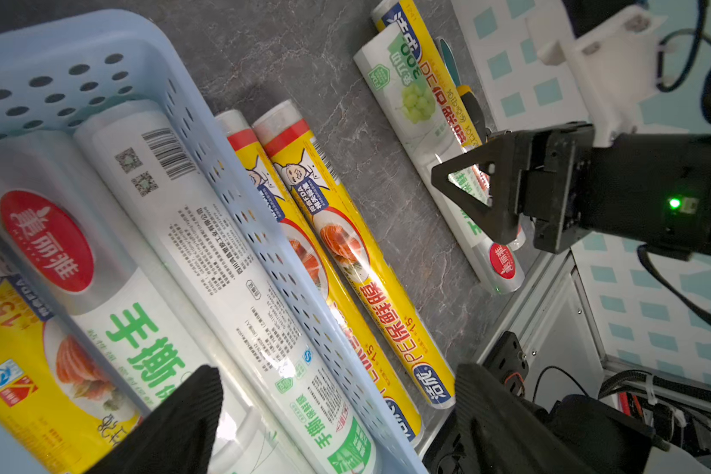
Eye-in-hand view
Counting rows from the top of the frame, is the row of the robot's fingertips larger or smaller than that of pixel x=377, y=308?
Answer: larger
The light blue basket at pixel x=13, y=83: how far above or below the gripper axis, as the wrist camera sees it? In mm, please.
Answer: 82 up
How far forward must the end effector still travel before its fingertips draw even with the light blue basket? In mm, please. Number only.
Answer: 61
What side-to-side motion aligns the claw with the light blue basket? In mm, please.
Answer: 125 to the left
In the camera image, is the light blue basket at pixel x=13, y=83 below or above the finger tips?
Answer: above
